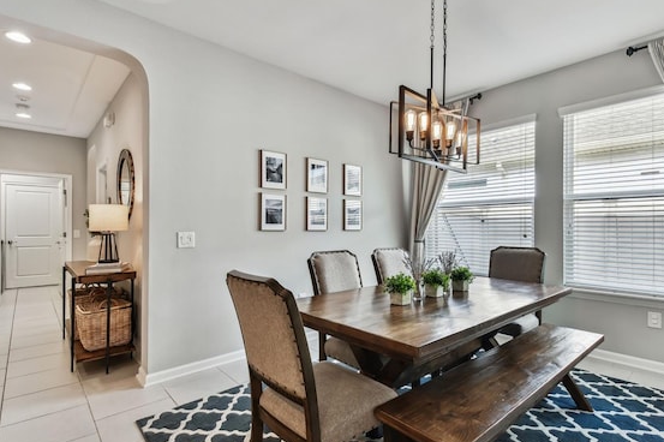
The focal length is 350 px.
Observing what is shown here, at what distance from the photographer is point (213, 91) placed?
2.93m

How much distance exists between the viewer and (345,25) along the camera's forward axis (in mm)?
2684

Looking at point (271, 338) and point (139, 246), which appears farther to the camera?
point (139, 246)

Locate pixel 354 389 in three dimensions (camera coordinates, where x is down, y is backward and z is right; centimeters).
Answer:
(74, -154, 10)

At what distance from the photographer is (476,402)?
4.87ft

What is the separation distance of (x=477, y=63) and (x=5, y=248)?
737 cm

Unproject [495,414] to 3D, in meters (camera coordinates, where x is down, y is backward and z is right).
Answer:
(0.76, -1.39, 0.64)

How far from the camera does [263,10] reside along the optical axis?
8.18 feet

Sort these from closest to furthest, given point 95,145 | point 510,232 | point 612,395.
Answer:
point 612,395 → point 510,232 → point 95,145

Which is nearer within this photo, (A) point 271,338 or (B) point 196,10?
(A) point 271,338

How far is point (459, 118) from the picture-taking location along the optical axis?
2.29 metres

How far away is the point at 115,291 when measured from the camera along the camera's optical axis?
11.2ft

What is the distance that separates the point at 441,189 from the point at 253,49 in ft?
8.55

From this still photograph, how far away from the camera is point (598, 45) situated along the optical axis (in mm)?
3004

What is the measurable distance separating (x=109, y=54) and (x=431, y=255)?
3904mm

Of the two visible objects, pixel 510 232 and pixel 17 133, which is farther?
pixel 17 133

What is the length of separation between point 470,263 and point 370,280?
1175mm

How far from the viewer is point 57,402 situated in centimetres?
228

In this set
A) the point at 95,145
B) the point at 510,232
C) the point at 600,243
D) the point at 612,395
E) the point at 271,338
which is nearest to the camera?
the point at 271,338

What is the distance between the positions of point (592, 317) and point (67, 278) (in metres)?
7.11

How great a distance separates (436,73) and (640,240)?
2313 millimetres

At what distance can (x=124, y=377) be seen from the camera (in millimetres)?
2693

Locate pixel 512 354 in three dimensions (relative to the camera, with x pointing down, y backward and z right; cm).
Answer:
(77, -204, 103)
